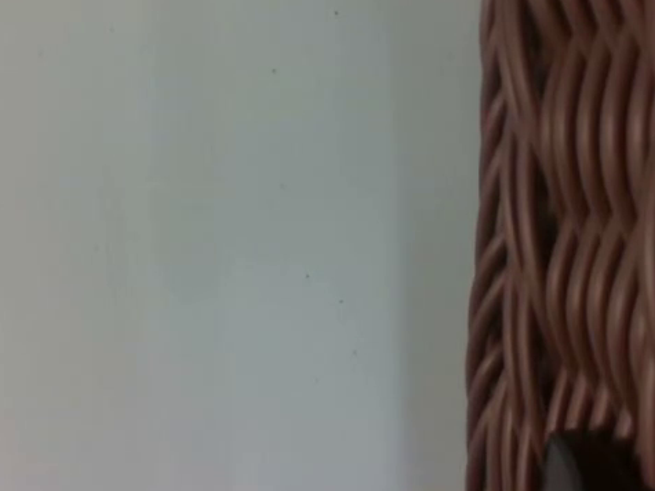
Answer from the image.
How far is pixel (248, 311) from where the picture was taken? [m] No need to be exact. 0.27m.
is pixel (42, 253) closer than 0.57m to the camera Yes.
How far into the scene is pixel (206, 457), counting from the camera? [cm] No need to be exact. 27cm.
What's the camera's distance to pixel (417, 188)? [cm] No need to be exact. 30cm.
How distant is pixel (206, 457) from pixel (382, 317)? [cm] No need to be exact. 8cm.
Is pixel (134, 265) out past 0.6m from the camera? No.
